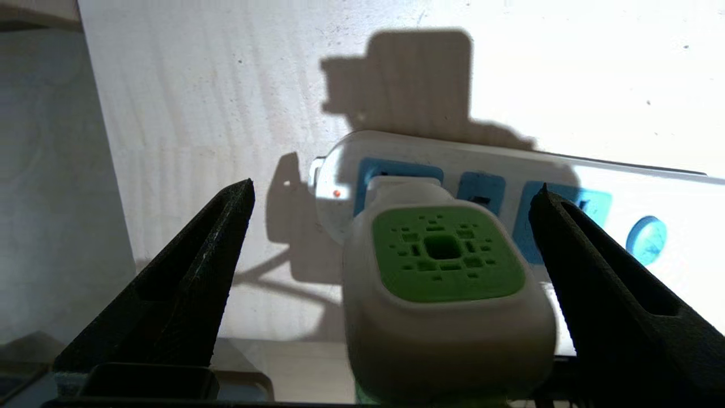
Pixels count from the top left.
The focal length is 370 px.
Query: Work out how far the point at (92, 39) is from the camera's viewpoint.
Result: 18.8 cm
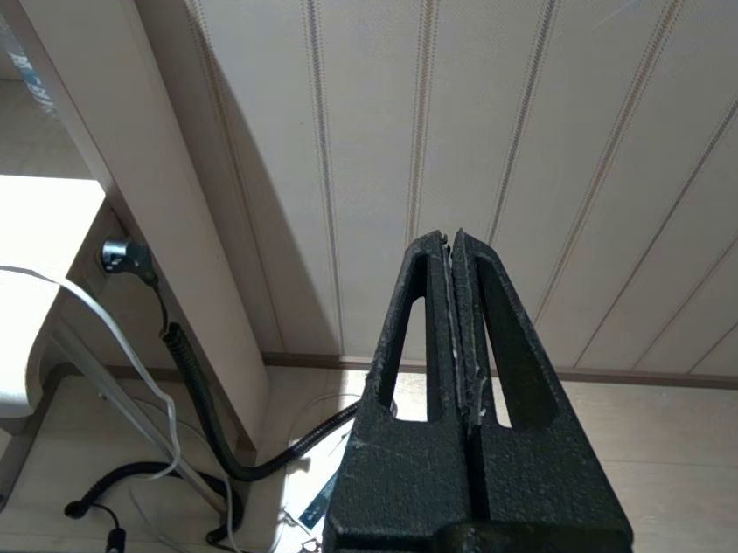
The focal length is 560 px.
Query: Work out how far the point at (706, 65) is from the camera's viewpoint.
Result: 58.5 cm
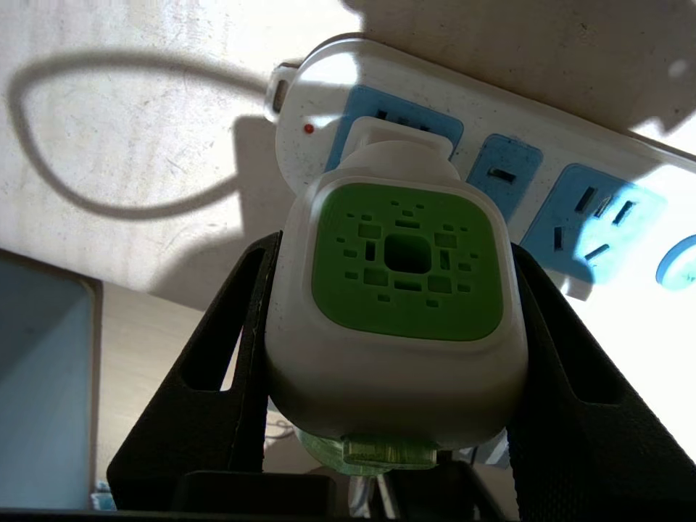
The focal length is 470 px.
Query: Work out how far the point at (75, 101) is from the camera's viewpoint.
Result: 17.3 cm
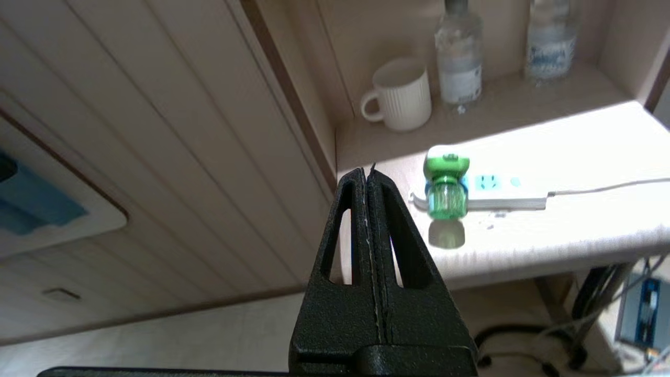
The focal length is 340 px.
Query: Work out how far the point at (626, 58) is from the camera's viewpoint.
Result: 50.7 cm
